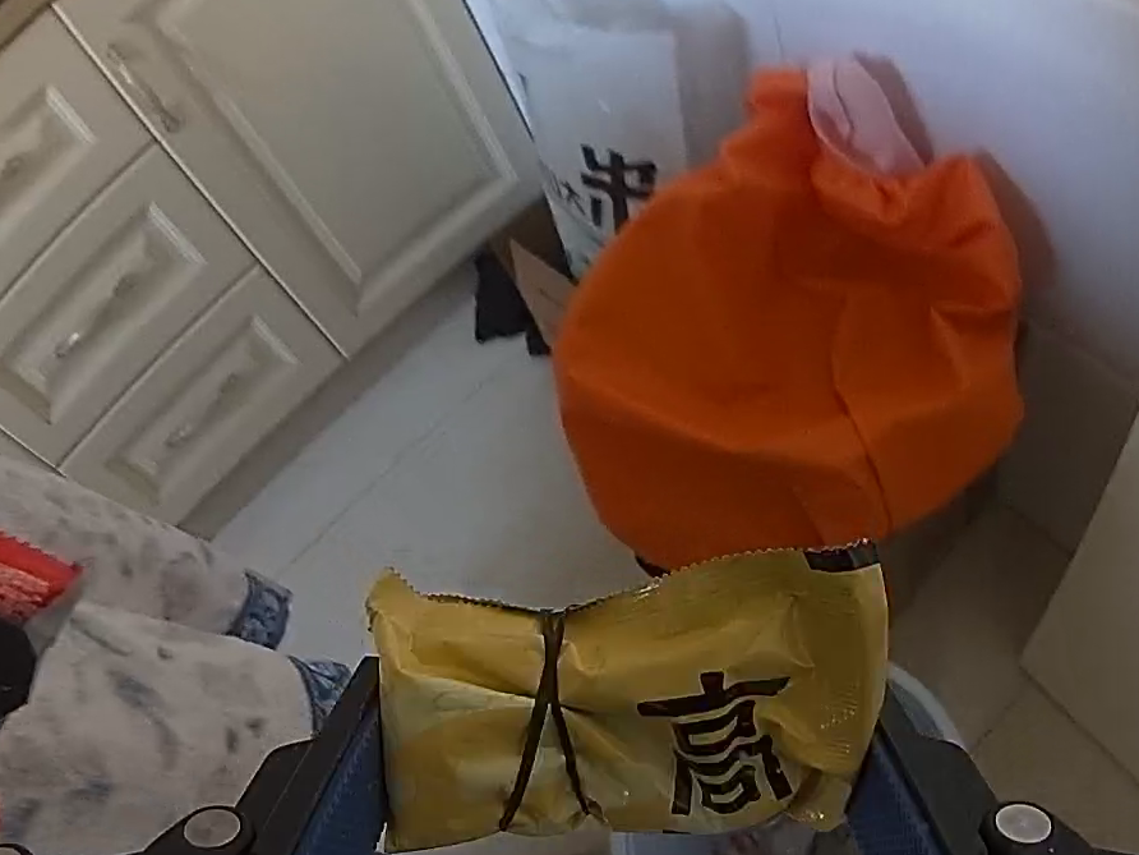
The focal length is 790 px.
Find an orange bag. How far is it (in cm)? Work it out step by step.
Location: (787, 361)
Edges: (641, 212), (958, 490)
Size in the image = sqrt((958 - 641)^2 + (490 - 212)^2) = 422 px
Physical size ≈ 28.4 cm
Depth = focal length * physical size / size in the image = 790 * 28.4 / 422 = 53.2 cm
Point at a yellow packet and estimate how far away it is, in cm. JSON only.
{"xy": [715, 695], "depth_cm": 9.1}
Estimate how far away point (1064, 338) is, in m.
0.531
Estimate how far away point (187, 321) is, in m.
0.906
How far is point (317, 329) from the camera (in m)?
1.048
